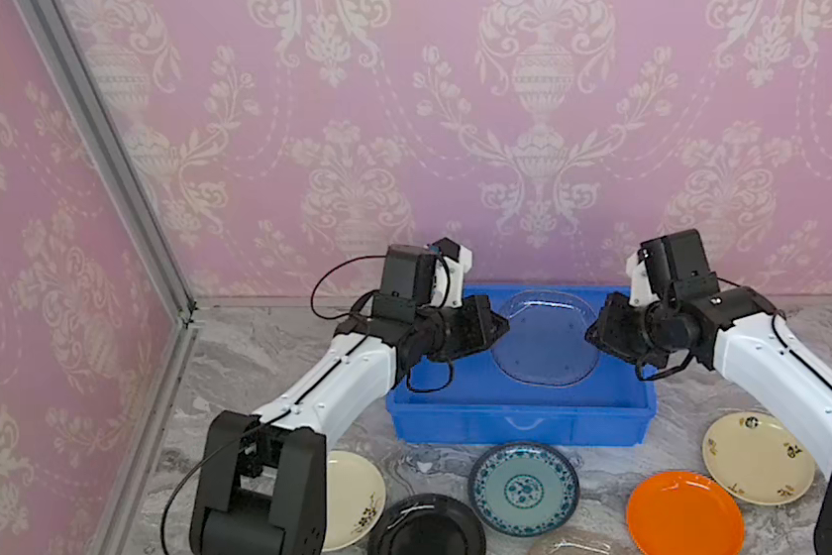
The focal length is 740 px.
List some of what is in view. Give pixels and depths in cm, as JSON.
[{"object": "orange plastic plate", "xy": [684, 522], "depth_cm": 96.1}, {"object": "blue floral patterned plate", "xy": [528, 490], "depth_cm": 100.6}]
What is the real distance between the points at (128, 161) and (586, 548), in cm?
84.0
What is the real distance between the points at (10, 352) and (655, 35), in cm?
85.9
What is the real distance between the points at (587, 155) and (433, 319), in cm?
37.4
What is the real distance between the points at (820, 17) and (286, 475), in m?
0.83
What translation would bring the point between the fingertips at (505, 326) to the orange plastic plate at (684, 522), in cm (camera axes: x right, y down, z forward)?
23.4, 25.8, -3.0
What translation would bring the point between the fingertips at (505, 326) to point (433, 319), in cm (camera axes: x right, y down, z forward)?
-8.7, 0.0, -12.6
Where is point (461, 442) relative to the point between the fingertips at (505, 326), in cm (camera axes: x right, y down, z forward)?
-6.3, 16.2, 6.1
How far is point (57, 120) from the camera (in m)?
0.94
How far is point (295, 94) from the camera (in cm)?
98.4
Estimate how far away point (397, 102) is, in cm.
99.6
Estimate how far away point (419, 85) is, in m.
0.97
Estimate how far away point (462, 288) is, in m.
0.91
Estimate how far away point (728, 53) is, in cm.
93.7
